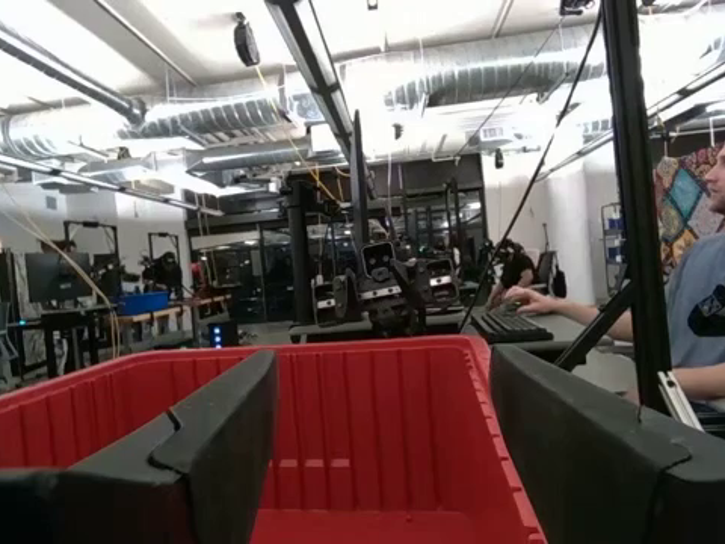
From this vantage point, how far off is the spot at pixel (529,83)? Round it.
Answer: Somewhere near 4.96 metres.
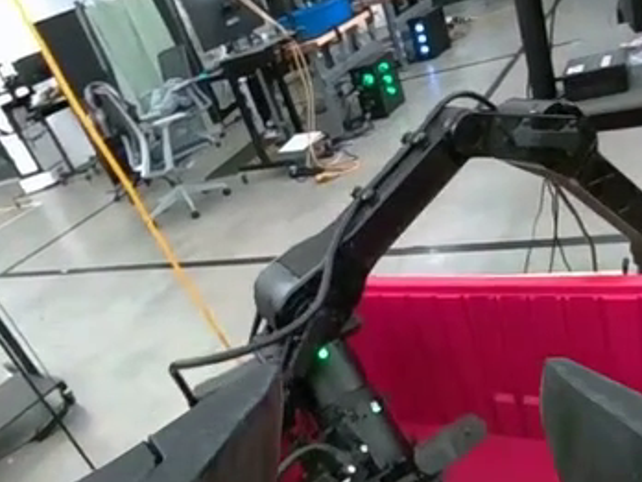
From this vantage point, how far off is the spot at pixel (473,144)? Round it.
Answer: Somewhere near 0.46 metres.
